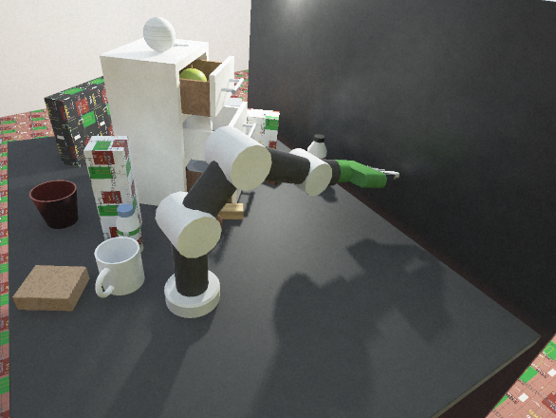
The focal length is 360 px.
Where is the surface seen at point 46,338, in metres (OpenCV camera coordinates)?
(-0.377, 0.211, 0.576)

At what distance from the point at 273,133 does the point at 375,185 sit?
402 millimetres

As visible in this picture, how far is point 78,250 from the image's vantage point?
75.3 centimetres

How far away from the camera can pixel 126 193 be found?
725 mm

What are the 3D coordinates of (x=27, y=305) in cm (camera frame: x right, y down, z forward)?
(-43.3, 16.6, 61.1)

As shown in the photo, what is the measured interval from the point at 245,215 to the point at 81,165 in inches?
20.70

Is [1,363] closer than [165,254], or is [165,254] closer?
[165,254]

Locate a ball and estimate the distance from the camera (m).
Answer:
(158,34), 0.749 m

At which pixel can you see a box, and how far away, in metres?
(111, 179), 0.701 metres

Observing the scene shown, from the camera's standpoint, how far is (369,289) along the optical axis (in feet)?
2.409

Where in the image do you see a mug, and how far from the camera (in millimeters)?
(119, 273), 634 millimeters

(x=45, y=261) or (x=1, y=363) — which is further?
(x=1, y=363)

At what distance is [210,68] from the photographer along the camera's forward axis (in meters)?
0.921

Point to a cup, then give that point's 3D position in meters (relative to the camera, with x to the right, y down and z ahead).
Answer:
[58, 209], at (-0.474, 0.001, 0.770)

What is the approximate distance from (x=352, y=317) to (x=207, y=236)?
315mm

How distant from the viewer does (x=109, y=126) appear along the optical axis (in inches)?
44.65

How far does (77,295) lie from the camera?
64.0cm

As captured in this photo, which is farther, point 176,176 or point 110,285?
point 176,176

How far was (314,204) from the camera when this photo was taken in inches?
38.57

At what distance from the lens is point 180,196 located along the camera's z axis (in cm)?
57.6

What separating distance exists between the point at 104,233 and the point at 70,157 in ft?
1.288
